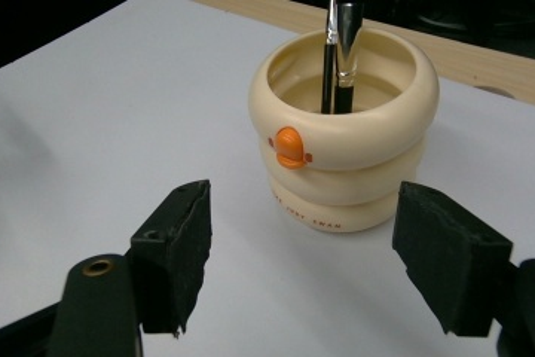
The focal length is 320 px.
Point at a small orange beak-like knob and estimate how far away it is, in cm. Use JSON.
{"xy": [289, 142], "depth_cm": 15.5}
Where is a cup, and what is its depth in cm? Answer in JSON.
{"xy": [341, 158], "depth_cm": 15.5}
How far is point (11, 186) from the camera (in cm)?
30.9
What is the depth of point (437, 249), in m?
0.08
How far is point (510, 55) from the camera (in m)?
0.33
